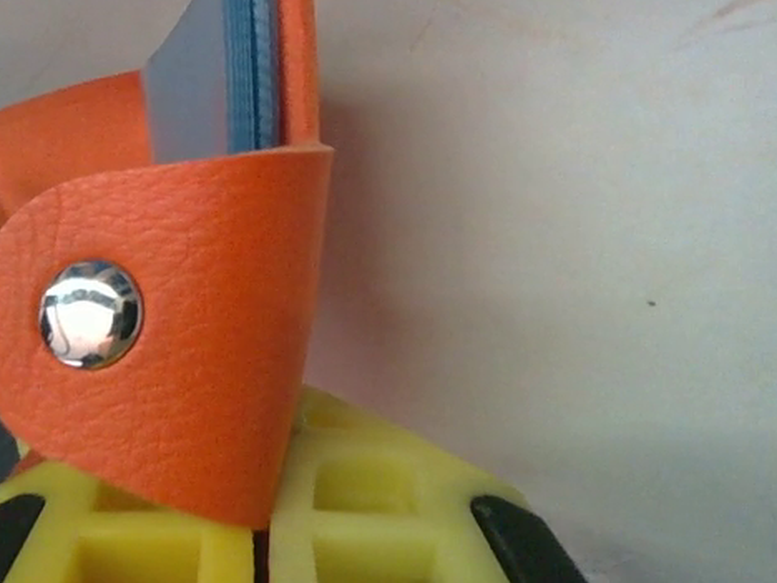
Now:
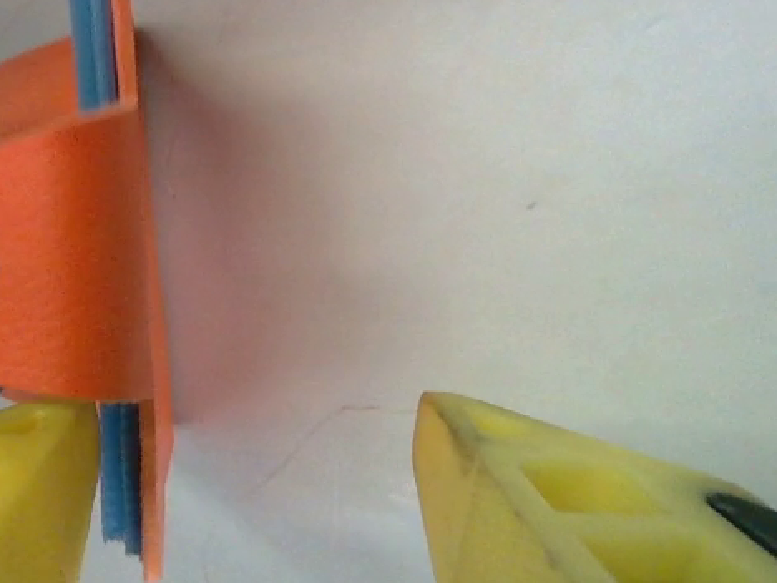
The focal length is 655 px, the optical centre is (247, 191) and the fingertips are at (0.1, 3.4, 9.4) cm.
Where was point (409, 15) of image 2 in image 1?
[483, 67]
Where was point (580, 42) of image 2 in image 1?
[712, 99]
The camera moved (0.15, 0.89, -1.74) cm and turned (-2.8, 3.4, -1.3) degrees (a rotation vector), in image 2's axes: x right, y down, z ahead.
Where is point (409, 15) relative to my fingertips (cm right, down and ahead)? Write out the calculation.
Match in image 1: (483, 67)
Lens distortion: small
Without the rotation = (483, 67) rotated by (2.8, -3.4, 1.3) degrees = (445, 41)
Disparity in x = 445 - 409 = 36 px
Pixels from centre = 445 - 247 = 198 px
Depth = (focal length * move right - pixels from centre * move ahead) / disparity = (655 * 0.15 - 198 * (-1.74)) / 36 = (98.25 - (-344.52)) / 36 = 442.77 / 36 = 12.3 cm
Right of the camera = (x - centre x) * depth / focal length = (409 - 247) * 12.3 / 655 = 3.0 cm
Down from the camera = (y - centre y) * depth / focal length = (15 - 191) * 12.3 / 655 = -3.3 cm
Offset = (right, down, depth) - fingertips = (3.0, -3.3, 12.3) - (0.1, 3.4, 9.4) = (2.9, -6.7, 2.9) cm
Is that point where the fingertips would close? no
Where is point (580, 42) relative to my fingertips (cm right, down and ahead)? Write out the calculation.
Match in image 1: (712, 99)
Lens distortion: small
Without the rotation = (712, 99) rotated by (2.8, -3.4, 1.3) degrees = (661, 80)
Disparity in x = 661 - 580 = 81 px
Pixels from centre = 661 - 247 = 414 px
Depth = (focal length * move right - pixels from centre * move ahead) / disparity = (655 * 0.15 - 414 * (-1.74)) / 81 = (98.25 - (-720.36)) / 81 = 818.61 / 81 = 10.1 cm
Right of the camera = (x - centre x) * depth / focal length = (580 - 247) * 10.1 / 655 = 5.1 cm
Down from the camera = (y - centre y) * depth / focal length = (42 - 191) * 10.1 / 655 = -2.3 cm
Offset = (right, down, depth) - fingertips = (5.1, -2.3, 10.1) - (0.1, 3.4, 9.4) = (5.0, -5.7, 0.7) cm
Is that point where the fingertips would close? no
